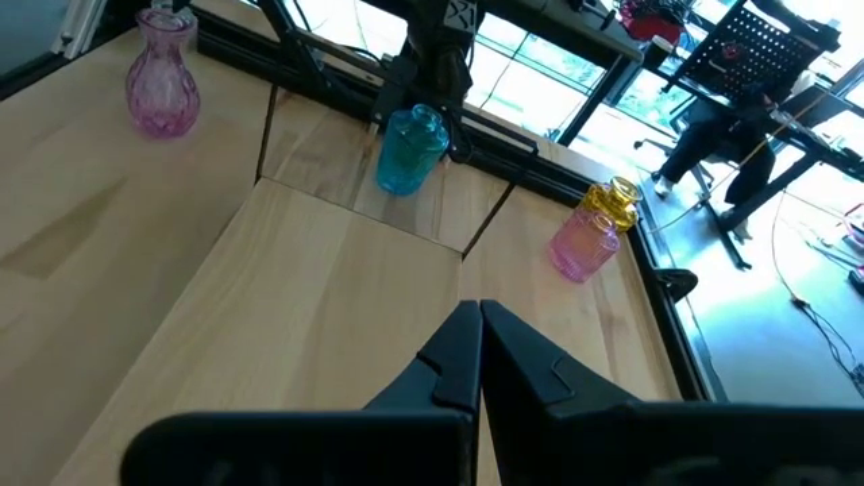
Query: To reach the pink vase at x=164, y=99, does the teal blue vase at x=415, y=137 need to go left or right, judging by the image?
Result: left
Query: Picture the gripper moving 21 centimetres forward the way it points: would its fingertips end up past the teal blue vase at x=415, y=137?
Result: No
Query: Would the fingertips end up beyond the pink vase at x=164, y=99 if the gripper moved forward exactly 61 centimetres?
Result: Yes
